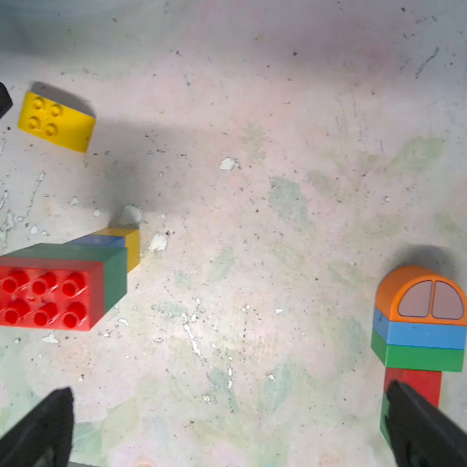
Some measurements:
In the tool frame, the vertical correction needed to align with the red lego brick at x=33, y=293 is 0.025 metres down.
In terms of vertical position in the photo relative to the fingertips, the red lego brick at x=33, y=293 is further up.
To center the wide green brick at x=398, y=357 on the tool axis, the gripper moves 0.146 metres right and 0.133 metres down.
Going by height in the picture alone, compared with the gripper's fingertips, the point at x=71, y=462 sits lower.
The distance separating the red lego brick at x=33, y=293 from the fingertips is 0.129 metres.
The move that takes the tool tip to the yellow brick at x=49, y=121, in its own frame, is 0.150 metres left, 0.029 metres up and 0.220 metres forward.
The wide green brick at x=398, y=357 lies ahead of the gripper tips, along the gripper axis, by 0.132 metres.
